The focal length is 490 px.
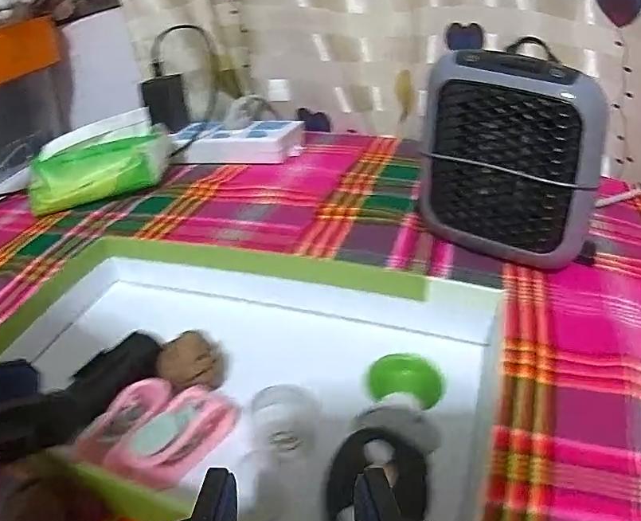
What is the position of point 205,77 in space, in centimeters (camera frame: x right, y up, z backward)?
(-13.8, 23.4, -57.5)

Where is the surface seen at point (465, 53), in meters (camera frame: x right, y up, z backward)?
(0.090, 0.132, -0.279)

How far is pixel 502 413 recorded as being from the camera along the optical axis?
203mm

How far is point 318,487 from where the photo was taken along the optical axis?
0.174 m

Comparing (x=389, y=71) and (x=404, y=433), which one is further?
(x=389, y=71)

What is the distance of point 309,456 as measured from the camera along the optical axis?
0.611 feet

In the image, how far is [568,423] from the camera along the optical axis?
0.641 feet

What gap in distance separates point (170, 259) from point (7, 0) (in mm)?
497

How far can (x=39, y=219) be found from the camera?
0.425 meters

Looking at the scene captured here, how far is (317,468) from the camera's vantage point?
0.596ft

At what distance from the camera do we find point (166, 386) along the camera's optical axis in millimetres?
200

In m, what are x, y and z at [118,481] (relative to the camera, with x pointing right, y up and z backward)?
(-0.067, -0.070, -0.139)

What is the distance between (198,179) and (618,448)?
1.338 feet

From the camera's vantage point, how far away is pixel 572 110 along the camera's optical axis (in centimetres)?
24.5

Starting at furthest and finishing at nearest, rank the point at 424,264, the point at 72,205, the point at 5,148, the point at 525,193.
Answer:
the point at 5,148 → the point at 72,205 → the point at 424,264 → the point at 525,193

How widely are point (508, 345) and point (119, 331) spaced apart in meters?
0.216

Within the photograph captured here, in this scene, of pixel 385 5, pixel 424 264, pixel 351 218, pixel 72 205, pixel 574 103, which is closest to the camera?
pixel 574 103

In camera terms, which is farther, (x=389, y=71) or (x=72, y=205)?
(x=389, y=71)

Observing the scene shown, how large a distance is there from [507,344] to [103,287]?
24.7cm

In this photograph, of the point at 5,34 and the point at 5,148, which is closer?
the point at 5,34

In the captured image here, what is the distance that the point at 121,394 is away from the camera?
7.75 inches

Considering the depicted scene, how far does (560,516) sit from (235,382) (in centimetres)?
15.9

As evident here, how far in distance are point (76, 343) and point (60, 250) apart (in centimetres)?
14.1
